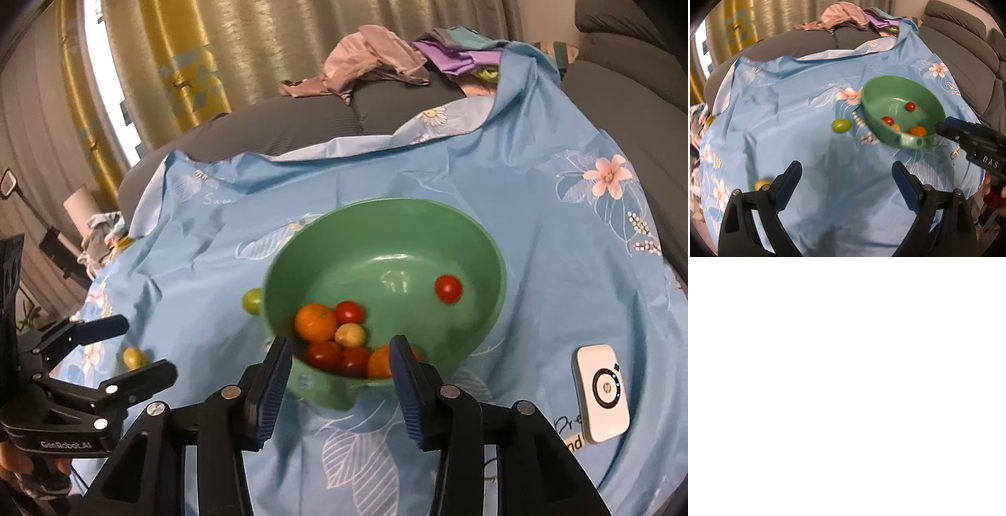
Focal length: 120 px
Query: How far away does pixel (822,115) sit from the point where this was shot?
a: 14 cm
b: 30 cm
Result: b: 30 cm
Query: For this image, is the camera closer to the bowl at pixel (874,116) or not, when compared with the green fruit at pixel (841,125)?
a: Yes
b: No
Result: a: Yes
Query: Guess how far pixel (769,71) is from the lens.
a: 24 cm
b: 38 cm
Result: b: 38 cm
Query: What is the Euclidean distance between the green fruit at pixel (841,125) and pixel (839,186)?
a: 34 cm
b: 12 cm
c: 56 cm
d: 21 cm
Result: b: 12 cm
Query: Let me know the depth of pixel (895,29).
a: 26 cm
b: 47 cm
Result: b: 47 cm
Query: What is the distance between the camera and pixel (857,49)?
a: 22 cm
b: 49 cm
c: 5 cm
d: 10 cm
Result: b: 49 cm
